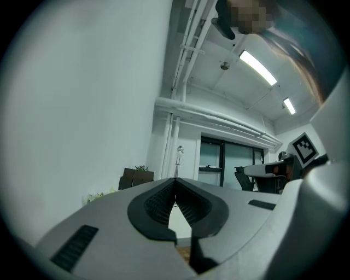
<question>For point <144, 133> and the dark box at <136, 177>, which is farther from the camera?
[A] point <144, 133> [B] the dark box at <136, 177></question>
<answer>A</answer>
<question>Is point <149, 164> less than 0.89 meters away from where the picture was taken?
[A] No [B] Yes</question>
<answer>A</answer>
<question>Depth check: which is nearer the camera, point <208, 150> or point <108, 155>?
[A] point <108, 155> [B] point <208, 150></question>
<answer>A</answer>
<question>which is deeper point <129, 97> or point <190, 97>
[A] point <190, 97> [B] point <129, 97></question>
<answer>A</answer>
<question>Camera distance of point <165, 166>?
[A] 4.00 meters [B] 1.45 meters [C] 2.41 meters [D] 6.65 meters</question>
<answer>B</answer>
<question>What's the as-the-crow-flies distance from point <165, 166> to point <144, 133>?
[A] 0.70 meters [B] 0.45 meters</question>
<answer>A</answer>
